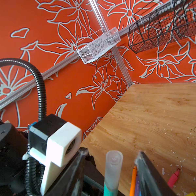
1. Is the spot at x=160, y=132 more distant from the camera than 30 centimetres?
Yep
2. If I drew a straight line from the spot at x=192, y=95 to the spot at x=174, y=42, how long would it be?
27.7 centimetres
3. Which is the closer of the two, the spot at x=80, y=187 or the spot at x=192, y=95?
The spot at x=80, y=187
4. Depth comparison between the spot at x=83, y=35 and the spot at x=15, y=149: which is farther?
The spot at x=83, y=35
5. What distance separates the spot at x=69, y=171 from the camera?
7.5 centimetres
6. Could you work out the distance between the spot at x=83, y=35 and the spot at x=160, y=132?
69.7 centimetres
